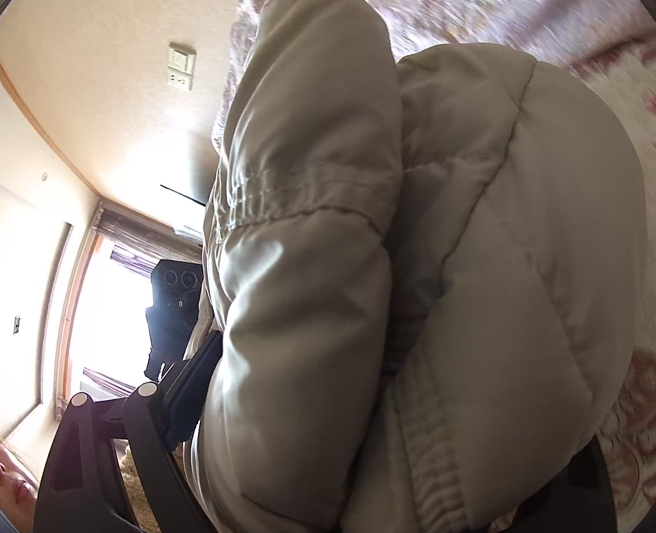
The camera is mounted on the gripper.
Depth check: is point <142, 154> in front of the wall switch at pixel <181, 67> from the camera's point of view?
no

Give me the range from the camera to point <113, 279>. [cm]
about 281 centimetres

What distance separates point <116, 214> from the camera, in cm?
about 260 centimetres

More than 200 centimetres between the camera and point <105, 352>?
yes

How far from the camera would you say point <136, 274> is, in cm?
about 297 centimetres

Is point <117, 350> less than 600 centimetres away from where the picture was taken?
yes

